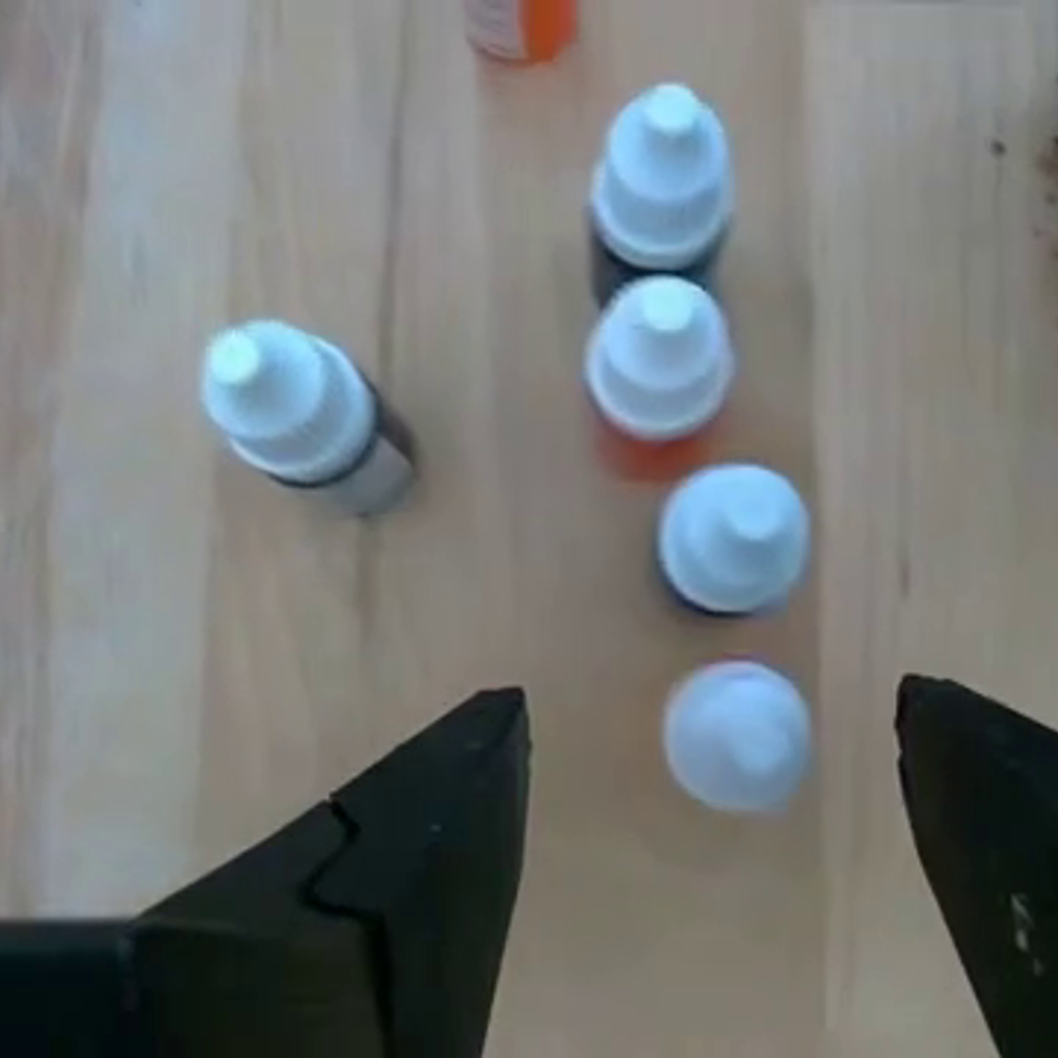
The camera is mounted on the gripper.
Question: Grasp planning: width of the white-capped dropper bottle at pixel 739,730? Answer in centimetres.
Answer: approx. 1.6 cm

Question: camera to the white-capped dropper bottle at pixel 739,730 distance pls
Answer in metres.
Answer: approx. 0.101 m

